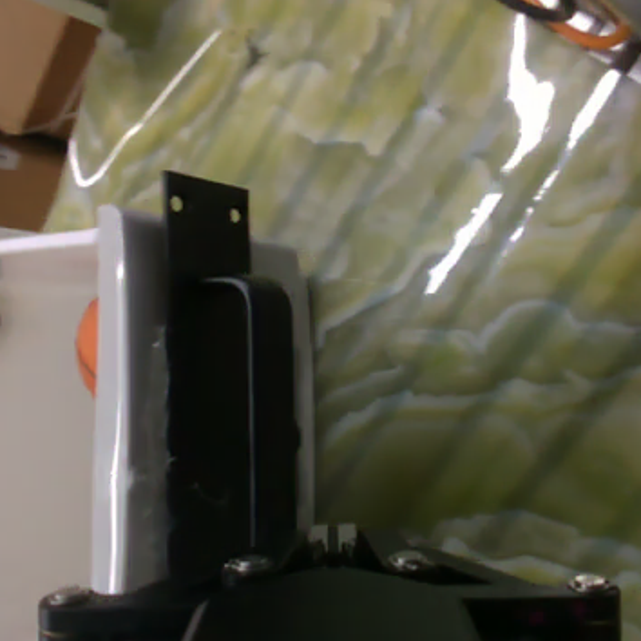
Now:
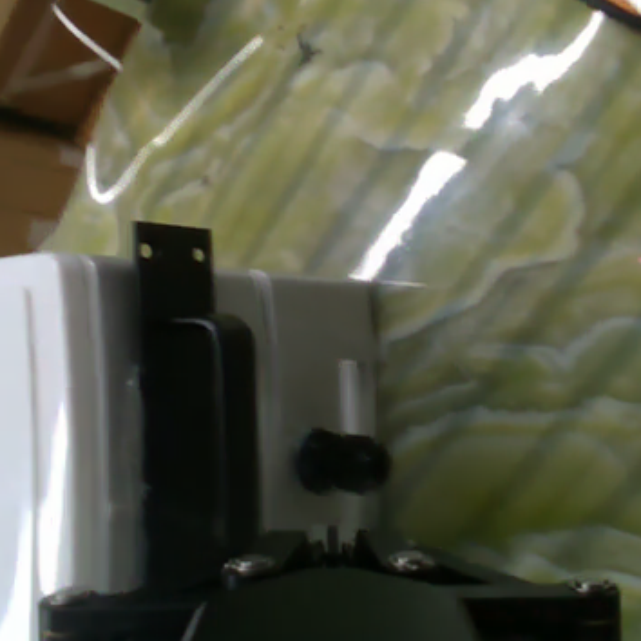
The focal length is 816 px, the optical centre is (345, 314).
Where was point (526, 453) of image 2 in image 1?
[446, 437]
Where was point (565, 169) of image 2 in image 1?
[479, 157]
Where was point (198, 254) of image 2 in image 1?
moved
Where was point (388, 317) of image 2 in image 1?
[324, 306]
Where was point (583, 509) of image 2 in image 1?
[498, 491]
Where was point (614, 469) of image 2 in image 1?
[526, 451]
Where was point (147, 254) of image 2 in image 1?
moved
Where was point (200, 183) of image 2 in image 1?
hidden
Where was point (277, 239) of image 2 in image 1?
hidden
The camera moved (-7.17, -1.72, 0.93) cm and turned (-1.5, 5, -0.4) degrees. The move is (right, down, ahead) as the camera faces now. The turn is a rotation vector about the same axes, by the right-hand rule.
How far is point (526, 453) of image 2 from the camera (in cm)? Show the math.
Match in image 1: (446, 437)
Lens distortion: small
Corrected for the turn = (446, 437) rotated by (1.5, -5, 0.4) degrees = (373, 415)
Shift in x = 373 − 526 = -153 px
Pixels from centre = 373 − 345 = 28 px
Depth = (focal length × move right − pixels from centre × move ahead) ÷ shift = (816 × (-7.17) − 28 × 0.93) ÷ (-153) = (-5850.72 − 26.04) ÷ (-153) = -5876.76 ÷ (-153) = 38.4 cm
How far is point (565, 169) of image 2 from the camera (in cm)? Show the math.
Match in image 1: (479, 157)
Lens distortion: small
Corrected for the turn = (479, 157) rotated by (1.5, -5, 0.4) degrees = (408, 137)
Shift in x = 408 − 565 = -157 px
Pixels from centre = 408 − 345 = 63 px
Depth = (focal length × move right − pixels from centre × move ahead) ÷ shift = (816 × (-7.17) − 63 × 0.93) ÷ (-157) = (-5850.72 − 58.59) ÷ (-157) = -5909.31 ÷ (-157) = 37.6 cm
